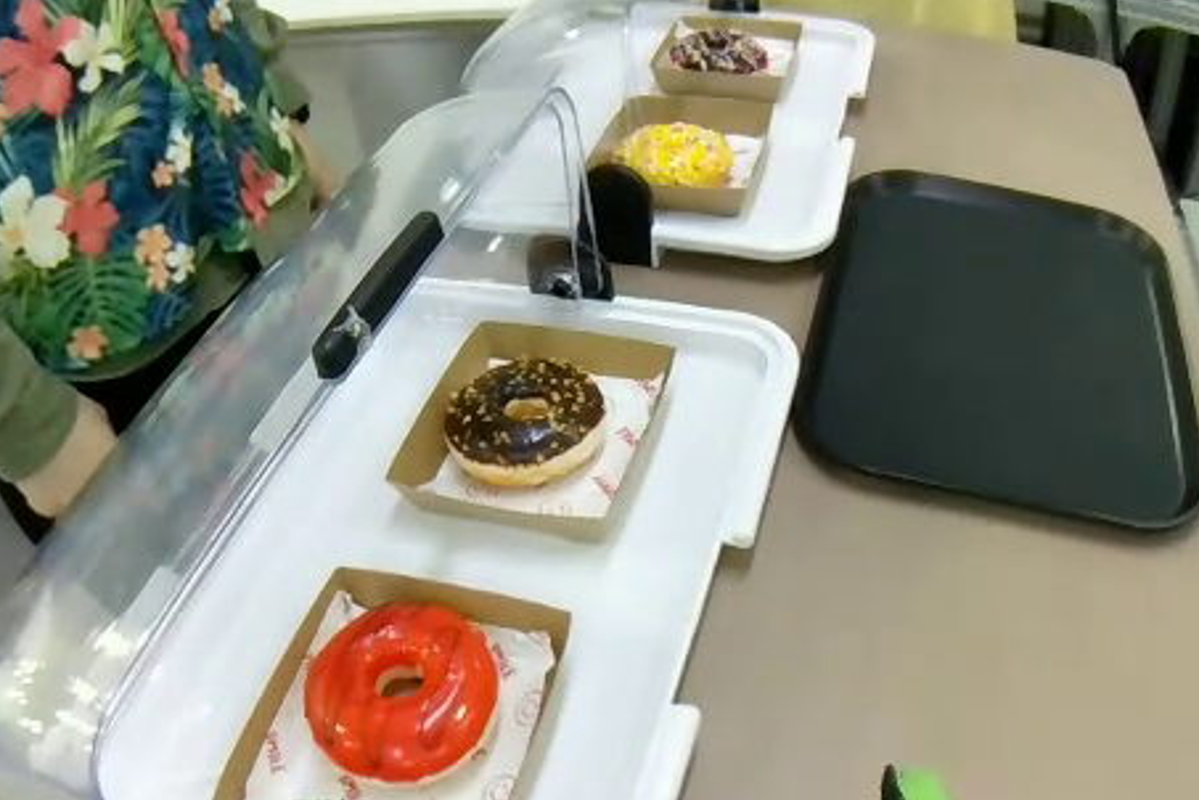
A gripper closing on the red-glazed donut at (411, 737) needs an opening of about 88 mm.
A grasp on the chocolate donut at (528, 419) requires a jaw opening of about 91 mm.
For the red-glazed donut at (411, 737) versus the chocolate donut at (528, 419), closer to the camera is the red-glazed donut.
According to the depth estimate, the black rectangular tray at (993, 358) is 580 mm from the camera.
